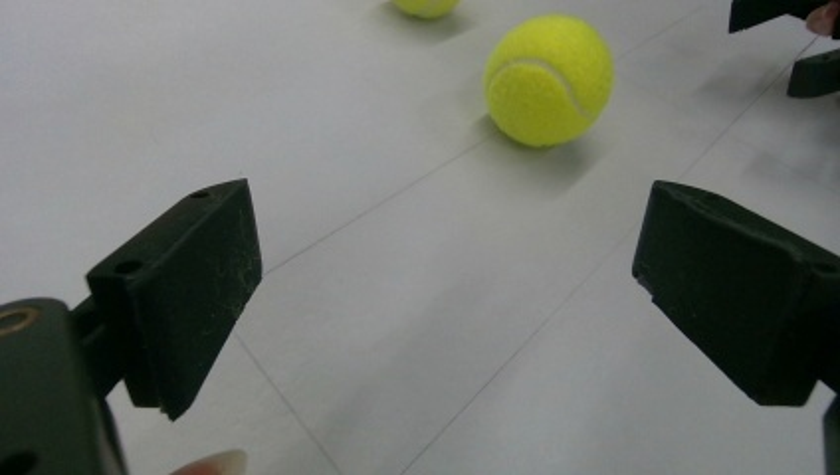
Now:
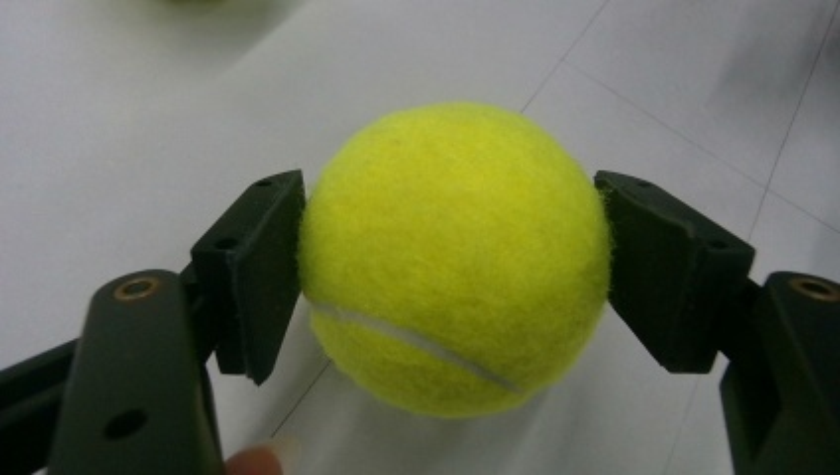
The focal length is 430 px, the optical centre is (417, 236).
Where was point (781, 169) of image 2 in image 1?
[734, 129]
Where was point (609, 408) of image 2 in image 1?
[617, 186]
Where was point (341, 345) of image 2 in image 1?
[496, 108]
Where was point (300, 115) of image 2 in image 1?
[468, 64]
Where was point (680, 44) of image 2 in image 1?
[677, 72]
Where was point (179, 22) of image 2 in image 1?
[414, 26]
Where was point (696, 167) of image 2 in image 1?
[679, 118]
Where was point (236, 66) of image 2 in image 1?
[439, 44]
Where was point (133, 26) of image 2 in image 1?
[394, 25]
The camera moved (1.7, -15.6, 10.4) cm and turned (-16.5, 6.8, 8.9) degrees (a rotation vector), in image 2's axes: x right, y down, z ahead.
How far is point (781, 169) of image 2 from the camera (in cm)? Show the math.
Match in image 1: (734, 129)
Lens distortion: small
Without the rotation = (734, 129) rotated by (16.5, -6.8, -8.9) degrees = (667, -51)
Disparity in y = -51 − 169 = -220 px
Pixels from centre = -51 − 236 = -287 px
Depth = (focal length × move down − pixels from centre × move ahead) ÷ disparity = (430 × (-15.6) − (-287) × 10.4) ÷ (-220) = (-6708 − (-2984.8)) ÷ (-220) = -3723.2 ÷ (-220) = 16.9 cm
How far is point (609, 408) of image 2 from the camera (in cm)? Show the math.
Match in image 1: (617, 186)
Lens distortion: small
Without the rotation = (617, 186) rotated by (16.5, -6.8, -8.9) degrees = (552, 30)
Disparity in y = 30 − 408 = -378 px
Pixels from centre = 30 − 236 = -206 px
Depth = (focal length × move down − pixels from centre × move ahead) ÷ disparity = (430 × (-15.6) − (-206) × 10.4) ÷ (-378) = (-6708 − (-2142.4)) ÷ (-378) = -4565.6 ÷ (-378) = 12.1 cm
